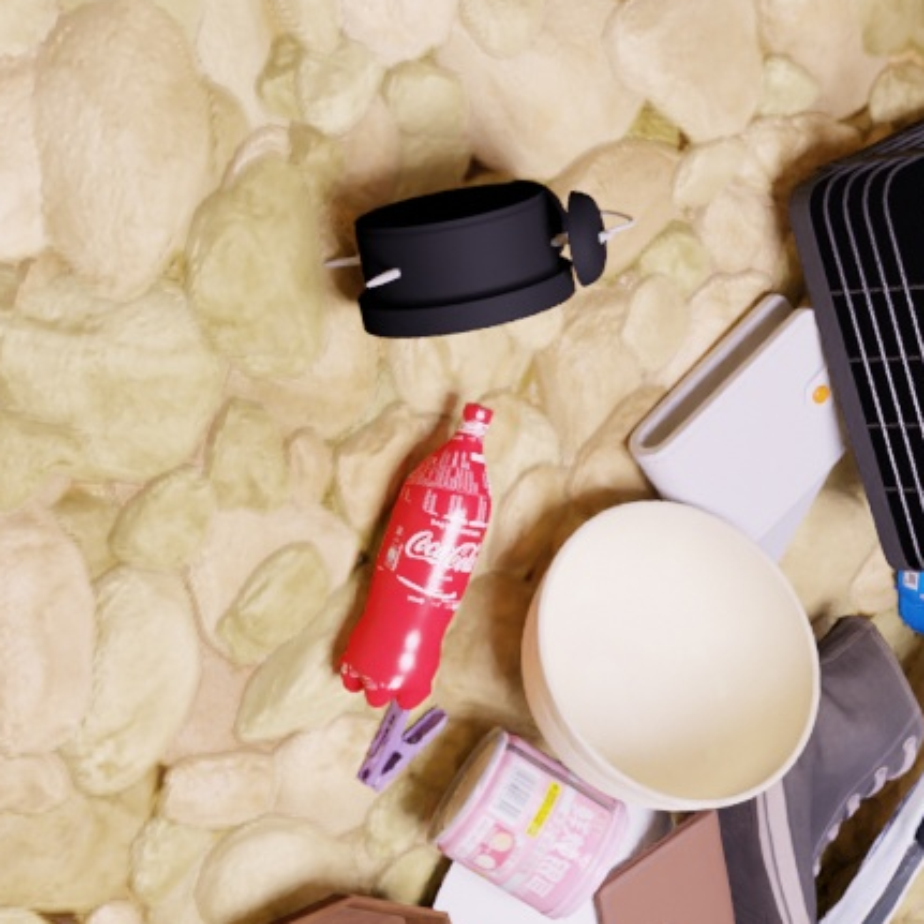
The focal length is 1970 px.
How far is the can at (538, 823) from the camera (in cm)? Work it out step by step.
Endpoints: (457, 779), (607, 876)
Physical span: about 8.6 cm
Span in the image = sqrt((607 - 457)^2 + (876 - 779)^2) = 179 px
Depth = focal length * physical span / span in the image = 1970 * 8.6 / 179 = 94.6 cm
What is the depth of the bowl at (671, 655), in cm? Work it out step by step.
Endpoints: (671, 501), (671, 811)
Physical span: about 14.9 cm
Span in the image = 811 - 501 = 310 px
Depth = focal length * physical span / span in the image = 1970 * 14.9 / 310 = 94.7 cm
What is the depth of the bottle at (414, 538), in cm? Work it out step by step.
Endpoints: (482, 404), (371, 707)
Physical span: about 14.4 cm
Span in the image = sqrt((482 - 371)^2 + (707 - 404)^2) = 323 px
Depth = focal length * physical span / span in the image = 1970 * 14.4 / 323 = 87.8 cm
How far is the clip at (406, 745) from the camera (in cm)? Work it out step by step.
Endpoints: (438, 706), (366, 786)
Physical span: about 5.1 cm
Span in the image = sqrt((438 - 366)^2 + (786 - 706)^2) = 108 px
Depth = focal length * physical span / span in the image = 1970 * 5.1 / 108 = 93.0 cm
